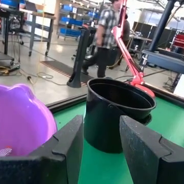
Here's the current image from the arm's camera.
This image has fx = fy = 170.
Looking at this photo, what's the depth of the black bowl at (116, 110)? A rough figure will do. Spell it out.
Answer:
twenty-eight centimetres
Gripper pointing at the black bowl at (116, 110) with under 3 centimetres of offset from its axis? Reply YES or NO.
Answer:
NO
